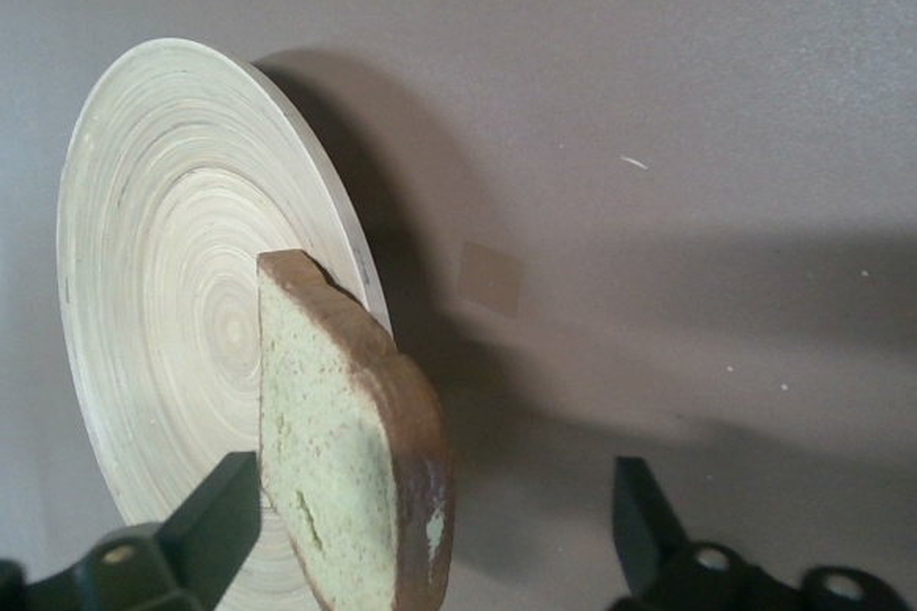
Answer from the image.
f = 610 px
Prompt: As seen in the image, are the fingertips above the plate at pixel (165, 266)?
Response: no

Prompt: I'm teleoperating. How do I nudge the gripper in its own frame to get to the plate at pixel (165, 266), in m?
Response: left 0.175 m; up 0.027 m; forward 0.202 m

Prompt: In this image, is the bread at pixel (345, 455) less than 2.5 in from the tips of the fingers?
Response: yes

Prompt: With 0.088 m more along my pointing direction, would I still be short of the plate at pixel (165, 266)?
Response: yes

